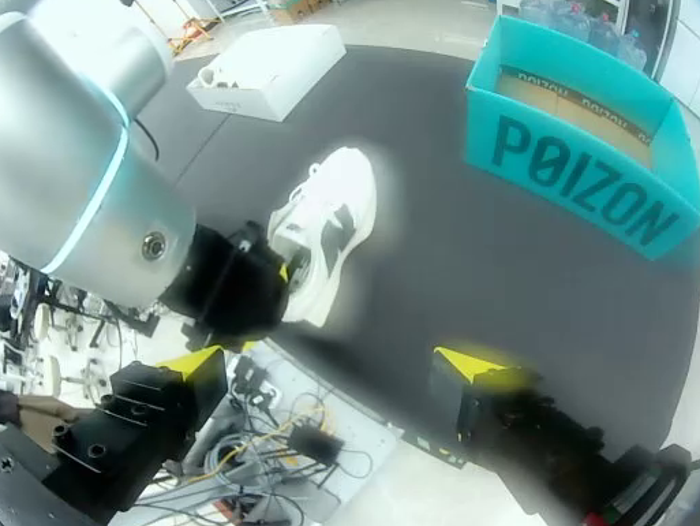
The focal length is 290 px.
1. Is the point at (x=464, y=246) more in the foreground than the point at (x=280, y=488)? (Y/N)
Y
2. Work out how far the point at (x=201, y=133) is from the camera's viewpoint. I need it in cm.
67.7 centimetres
3. Next: the point at (x=471, y=286) or the point at (x=135, y=350), which is closer to the camera?
the point at (x=471, y=286)
4. Please tell me the depth of the point at (x=560, y=350) as seen from the camera. I need it in cm.
30.6 centimetres
5. How far is the point at (x=179, y=216) from where the picture was taken? I need it in cm.
14.9 centimetres
